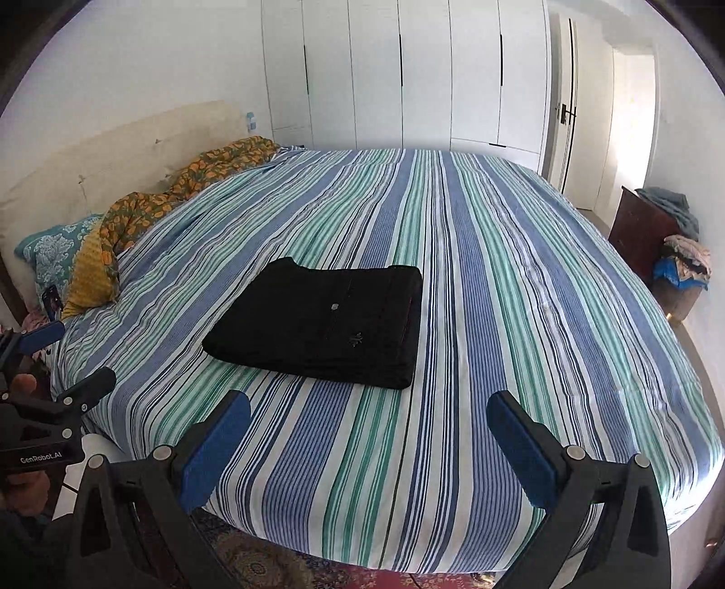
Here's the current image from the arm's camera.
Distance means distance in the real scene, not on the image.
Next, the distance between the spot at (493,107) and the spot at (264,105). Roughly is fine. 194cm
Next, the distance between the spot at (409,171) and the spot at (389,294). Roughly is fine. 90cm
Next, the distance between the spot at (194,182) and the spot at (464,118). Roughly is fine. 197cm
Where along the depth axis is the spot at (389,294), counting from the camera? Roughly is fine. 40cm
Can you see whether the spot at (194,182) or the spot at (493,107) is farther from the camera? the spot at (493,107)
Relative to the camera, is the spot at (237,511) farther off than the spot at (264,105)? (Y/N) N
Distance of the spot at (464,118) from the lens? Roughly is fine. 174cm
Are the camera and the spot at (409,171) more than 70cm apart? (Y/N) Y
